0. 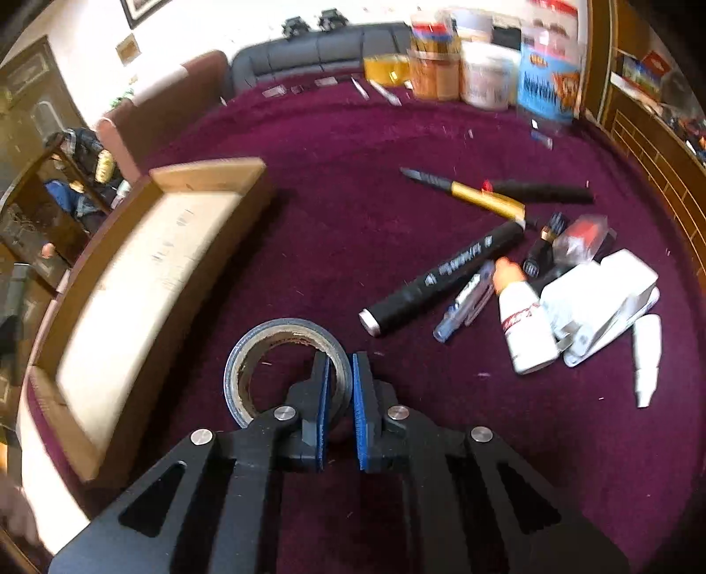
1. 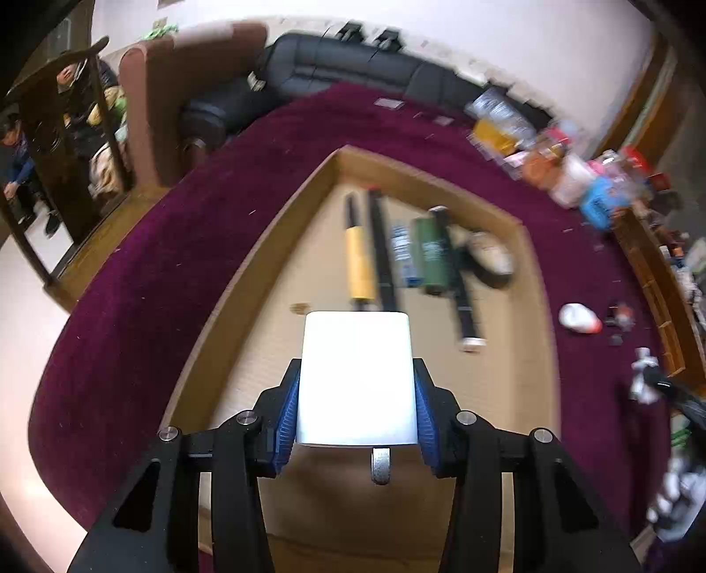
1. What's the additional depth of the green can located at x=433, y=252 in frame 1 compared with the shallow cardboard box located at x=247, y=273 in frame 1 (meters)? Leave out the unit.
0.062
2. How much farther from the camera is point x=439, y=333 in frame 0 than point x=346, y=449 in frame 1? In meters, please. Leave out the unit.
0.023
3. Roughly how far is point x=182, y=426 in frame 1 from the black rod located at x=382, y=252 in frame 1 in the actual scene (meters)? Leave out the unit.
0.165
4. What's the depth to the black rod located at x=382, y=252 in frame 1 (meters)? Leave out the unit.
0.191
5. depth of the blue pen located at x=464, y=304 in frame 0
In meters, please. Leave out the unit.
0.148
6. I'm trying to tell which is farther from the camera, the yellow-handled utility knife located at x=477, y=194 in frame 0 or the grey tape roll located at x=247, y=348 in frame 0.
yellow-handled utility knife
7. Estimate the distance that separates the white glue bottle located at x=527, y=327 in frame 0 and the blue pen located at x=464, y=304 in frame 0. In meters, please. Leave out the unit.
0.042
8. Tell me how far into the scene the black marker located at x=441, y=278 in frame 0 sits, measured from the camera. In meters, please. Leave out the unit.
0.157
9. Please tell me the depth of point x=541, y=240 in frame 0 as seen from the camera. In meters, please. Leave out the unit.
0.155
